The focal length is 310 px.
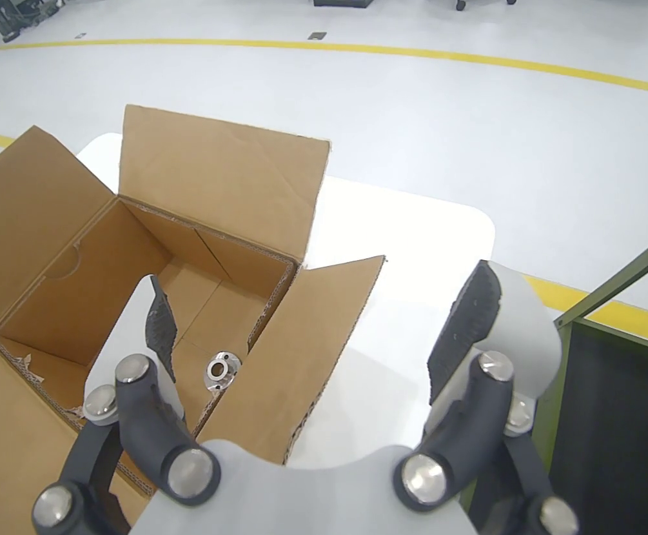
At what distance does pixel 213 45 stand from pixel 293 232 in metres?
2.78

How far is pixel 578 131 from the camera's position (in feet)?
4.67

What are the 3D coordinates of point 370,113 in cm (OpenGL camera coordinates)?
(23.7, 83.0, -164.7)

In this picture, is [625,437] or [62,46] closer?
[625,437]

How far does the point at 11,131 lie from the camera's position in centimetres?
210.2

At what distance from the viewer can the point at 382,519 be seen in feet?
0.17

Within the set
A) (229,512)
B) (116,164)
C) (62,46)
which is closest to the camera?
(229,512)

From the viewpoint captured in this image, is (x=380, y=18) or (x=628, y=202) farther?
(x=380, y=18)

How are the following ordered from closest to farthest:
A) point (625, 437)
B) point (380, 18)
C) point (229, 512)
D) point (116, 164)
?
point (229, 512) → point (625, 437) → point (116, 164) → point (380, 18)

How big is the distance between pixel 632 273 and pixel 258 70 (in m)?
2.28

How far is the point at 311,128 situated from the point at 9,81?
10.744 feet

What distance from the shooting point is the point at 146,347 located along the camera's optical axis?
0.284 ft

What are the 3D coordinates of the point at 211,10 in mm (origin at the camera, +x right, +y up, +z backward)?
(-1069, 2412, -2722)

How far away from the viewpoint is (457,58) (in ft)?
5.97

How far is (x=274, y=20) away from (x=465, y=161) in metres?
2.12

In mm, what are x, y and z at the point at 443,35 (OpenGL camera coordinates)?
(784, 1525, -1963)

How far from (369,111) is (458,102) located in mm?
477

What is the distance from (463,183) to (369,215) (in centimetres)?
99.5

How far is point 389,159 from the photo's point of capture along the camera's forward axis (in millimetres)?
1459

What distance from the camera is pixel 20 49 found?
302.2cm

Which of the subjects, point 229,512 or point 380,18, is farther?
point 380,18

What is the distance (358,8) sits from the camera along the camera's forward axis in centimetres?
232.7

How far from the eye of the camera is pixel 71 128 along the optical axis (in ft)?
6.50
